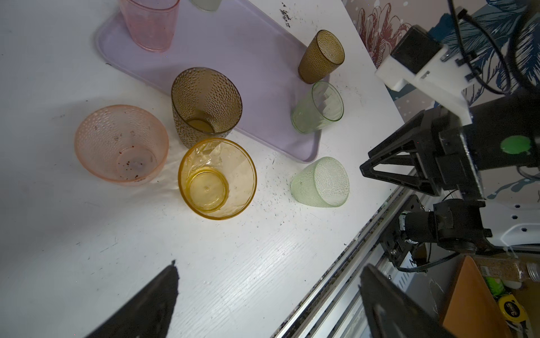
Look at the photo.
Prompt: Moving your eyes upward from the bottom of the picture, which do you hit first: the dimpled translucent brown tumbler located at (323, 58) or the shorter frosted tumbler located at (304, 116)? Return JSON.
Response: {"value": "the shorter frosted tumbler"}

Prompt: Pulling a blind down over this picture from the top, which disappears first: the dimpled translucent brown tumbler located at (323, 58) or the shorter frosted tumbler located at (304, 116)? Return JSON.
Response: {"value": "the dimpled translucent brown tumbler"}

